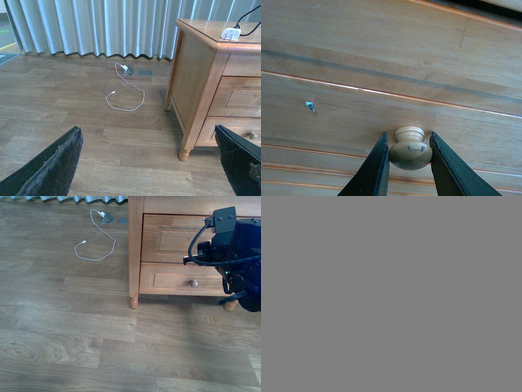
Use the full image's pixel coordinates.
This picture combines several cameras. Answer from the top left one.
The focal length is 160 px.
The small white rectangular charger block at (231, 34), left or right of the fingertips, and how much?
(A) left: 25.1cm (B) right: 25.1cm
B
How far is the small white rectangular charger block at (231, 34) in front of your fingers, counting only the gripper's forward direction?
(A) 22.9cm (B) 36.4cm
B
